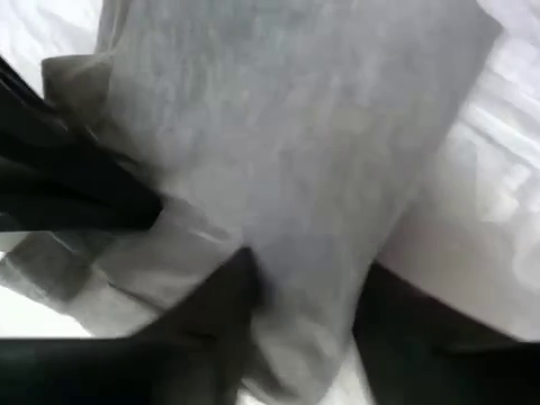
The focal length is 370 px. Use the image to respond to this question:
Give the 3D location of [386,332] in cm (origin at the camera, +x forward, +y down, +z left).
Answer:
(7.5, 2.7, -2.4)

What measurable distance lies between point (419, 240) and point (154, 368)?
85 mm

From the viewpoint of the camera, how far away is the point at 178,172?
0.12 m

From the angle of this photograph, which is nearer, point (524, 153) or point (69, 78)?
point (524, 153)

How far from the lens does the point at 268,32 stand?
0.366 feet

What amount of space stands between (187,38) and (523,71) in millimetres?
97

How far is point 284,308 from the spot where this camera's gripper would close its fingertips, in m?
0.01

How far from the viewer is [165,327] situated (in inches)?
2.34

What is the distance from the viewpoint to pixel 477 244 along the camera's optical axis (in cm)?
9.5

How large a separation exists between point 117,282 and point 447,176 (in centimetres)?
11.4

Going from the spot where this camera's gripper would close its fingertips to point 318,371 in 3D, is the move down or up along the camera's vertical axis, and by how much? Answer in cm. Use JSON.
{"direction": "down", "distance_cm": 3.3}

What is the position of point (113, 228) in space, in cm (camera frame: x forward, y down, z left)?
(12.2, 0.9, 5.4)

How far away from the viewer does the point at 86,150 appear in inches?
3.92

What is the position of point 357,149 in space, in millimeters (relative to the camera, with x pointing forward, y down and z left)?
(105, -15, -25)

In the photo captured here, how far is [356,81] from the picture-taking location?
104mm

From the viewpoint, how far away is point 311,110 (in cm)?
10.8

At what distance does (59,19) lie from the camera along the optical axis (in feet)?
0.48

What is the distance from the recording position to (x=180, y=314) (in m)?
0.07

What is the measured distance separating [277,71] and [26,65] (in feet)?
0.38

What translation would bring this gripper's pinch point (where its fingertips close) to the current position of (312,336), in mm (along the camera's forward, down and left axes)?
(1, 22, -5)

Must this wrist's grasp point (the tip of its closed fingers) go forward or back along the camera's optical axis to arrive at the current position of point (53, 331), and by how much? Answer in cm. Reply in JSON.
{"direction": "forward", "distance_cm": 4.8}

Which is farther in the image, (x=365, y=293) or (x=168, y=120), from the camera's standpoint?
(x=168, y=120)

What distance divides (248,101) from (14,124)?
64mm
